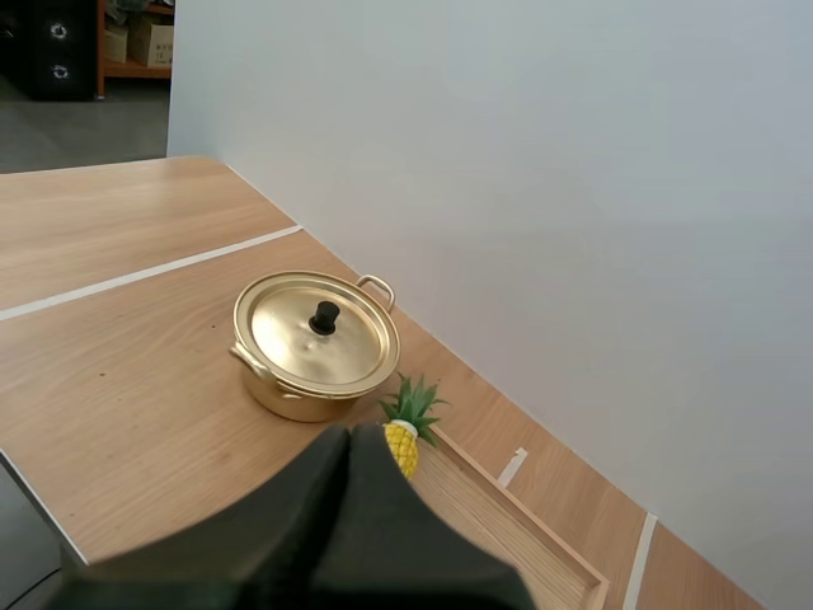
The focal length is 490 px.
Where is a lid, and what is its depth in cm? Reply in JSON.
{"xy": [320, 333], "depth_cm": 48.7}
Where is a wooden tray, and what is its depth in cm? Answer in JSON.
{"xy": [461, 492], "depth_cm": 49.4}
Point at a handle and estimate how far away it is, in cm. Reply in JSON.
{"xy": [379, 282], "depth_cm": 56.9}
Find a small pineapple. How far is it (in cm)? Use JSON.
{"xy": [408, 425], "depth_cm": 46.8}
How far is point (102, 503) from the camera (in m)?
0.37
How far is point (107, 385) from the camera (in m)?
0.44
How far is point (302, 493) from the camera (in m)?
0.08
